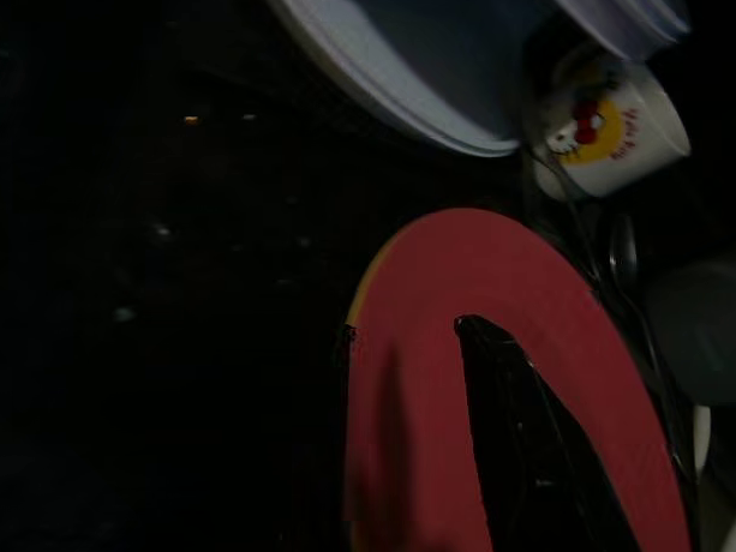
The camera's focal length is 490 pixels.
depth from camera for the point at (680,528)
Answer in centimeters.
21
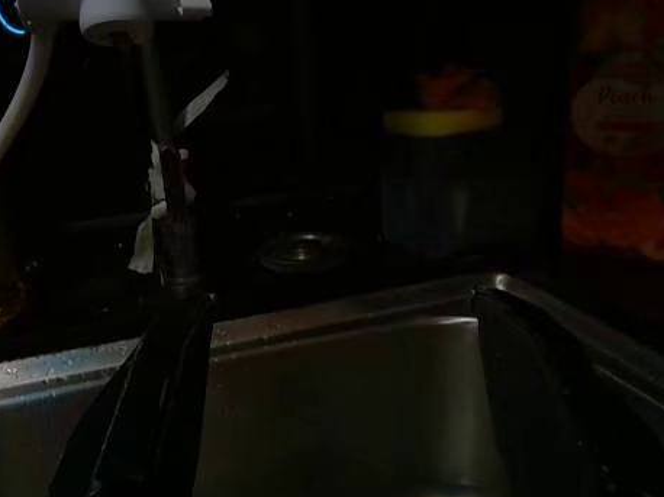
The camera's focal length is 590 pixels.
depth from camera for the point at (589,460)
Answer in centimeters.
7
